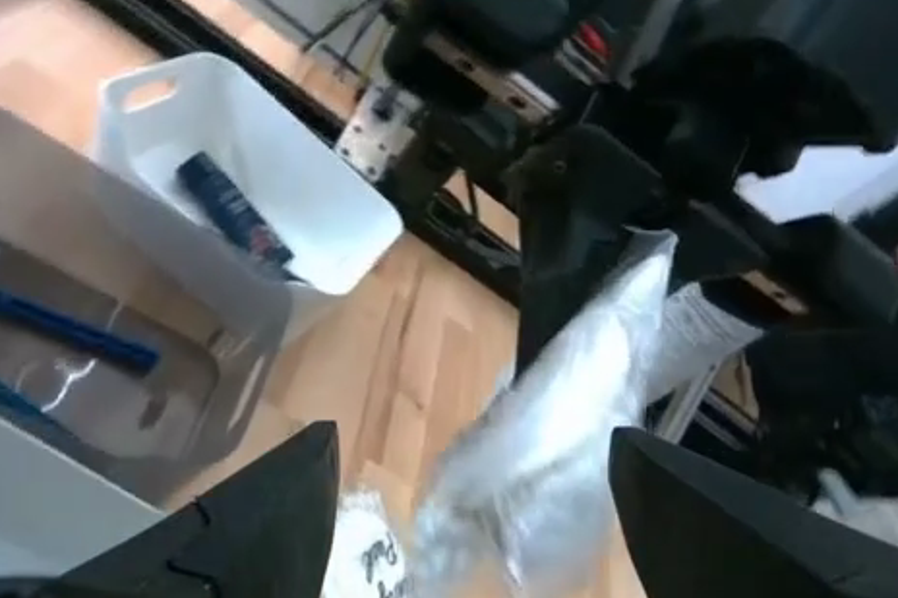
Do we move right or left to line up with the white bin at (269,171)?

left

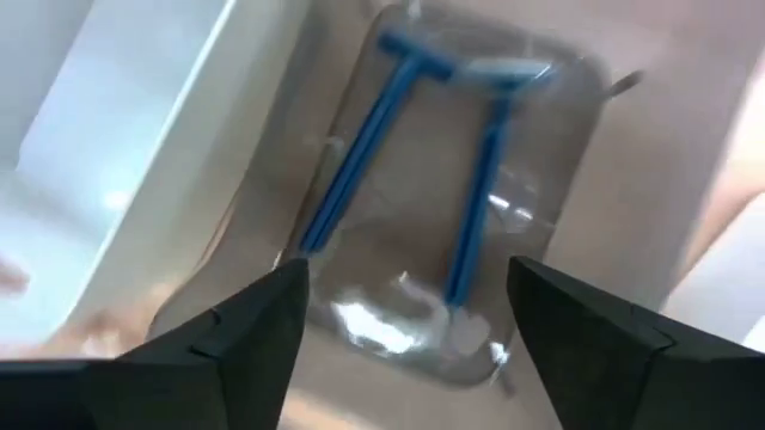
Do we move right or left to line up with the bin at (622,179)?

right

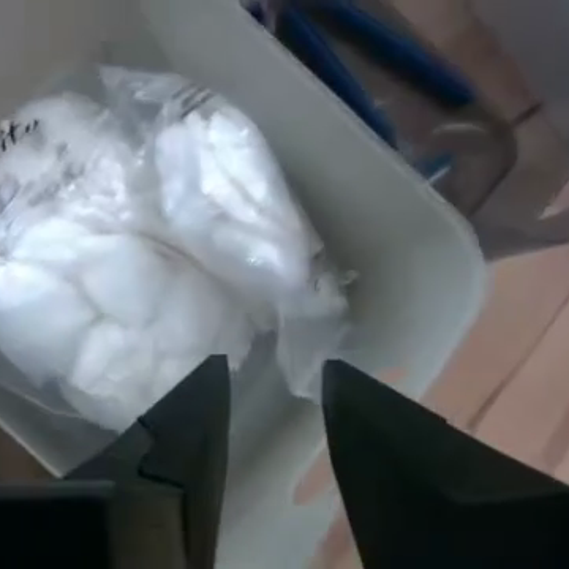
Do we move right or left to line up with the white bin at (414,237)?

right

